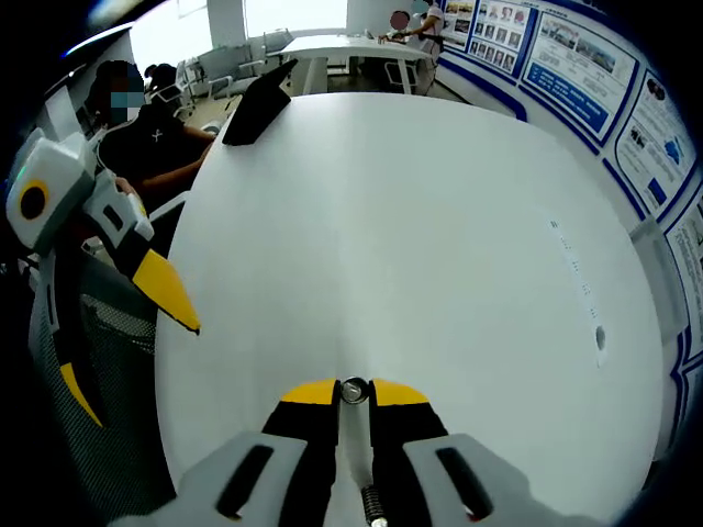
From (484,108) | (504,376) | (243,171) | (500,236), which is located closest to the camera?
(504,376)

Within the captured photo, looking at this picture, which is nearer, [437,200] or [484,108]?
[437,200]

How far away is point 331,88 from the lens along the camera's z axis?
2.163 metres

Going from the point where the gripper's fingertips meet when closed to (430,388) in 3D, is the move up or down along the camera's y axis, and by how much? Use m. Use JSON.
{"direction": "down", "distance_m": 0.040}

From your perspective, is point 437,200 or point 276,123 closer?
point 437,200

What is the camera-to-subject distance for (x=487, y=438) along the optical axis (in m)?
0.149

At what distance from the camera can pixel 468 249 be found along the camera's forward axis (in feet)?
0.805

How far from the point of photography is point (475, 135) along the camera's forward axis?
0.393 metres

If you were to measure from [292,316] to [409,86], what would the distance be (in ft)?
6.284

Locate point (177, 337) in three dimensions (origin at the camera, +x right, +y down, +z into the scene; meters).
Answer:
(-0.184, 0.069, 0.181)

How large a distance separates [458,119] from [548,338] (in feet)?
1.642

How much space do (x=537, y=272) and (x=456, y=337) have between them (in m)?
0.161

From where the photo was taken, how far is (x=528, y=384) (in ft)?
0.564

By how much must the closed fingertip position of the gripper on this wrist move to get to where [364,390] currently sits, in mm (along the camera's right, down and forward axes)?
(1, 10, 1)

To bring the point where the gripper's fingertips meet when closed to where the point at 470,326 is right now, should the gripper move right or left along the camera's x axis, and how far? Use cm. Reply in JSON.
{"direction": "right", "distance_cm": 10.9}

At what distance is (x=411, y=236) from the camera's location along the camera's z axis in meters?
0.249

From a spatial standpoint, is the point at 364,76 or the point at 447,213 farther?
the point at 364,76

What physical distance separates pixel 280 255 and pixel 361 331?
0.113 m

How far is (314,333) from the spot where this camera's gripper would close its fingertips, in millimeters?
81

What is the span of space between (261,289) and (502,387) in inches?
10.12

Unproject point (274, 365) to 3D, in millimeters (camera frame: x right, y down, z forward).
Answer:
(-70, 81, 180)

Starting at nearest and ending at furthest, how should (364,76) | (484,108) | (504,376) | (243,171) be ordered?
1. (504,376)
2. (243,171)
3. (364,76)
4. (484,108)

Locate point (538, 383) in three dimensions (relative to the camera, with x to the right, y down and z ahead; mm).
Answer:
(200, 123, 171)

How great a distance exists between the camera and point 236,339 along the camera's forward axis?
0.187m

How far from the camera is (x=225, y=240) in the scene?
0.778 ft

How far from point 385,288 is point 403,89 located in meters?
2.074

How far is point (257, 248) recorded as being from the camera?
234 millimetres
